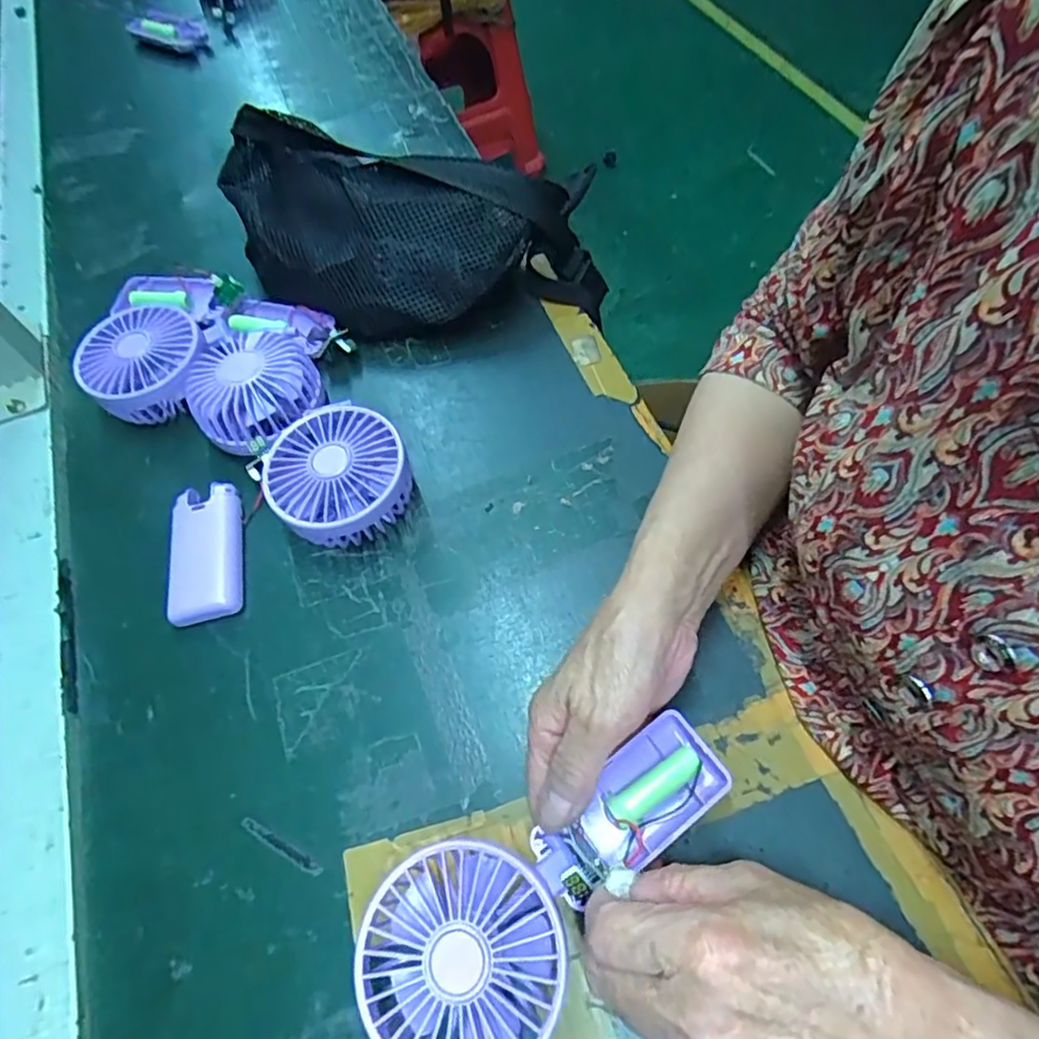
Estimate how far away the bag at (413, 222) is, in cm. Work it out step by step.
Edge pixels: (234, 208), (601, 274)
Real size ≈ 27.7 cm
Size in the image = √((601 - 234)² + (274 - 208)²) = 373 px
Focal length ≈ 630 px
Depth = focal length × real size / size in the image = 630 × 27.7 / 373 = 46.8 cm
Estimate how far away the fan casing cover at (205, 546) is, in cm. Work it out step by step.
Edge pixels: (213, 483), (212, 621)
Real size ≈ 8.7 cm
Size in the image = √((213 - 212)² + (621 - 483)²) = 138 px
Depth = focal length × real size / size in the image = 630 × 8.7 / 138 = 39.7 cm
